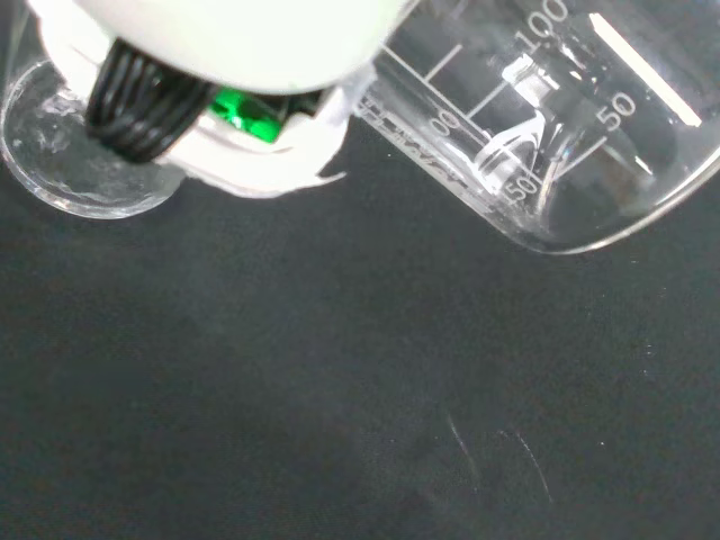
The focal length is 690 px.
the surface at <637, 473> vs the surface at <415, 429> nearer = surface at <415, 429>
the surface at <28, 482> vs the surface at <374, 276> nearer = surface at <28, 482>
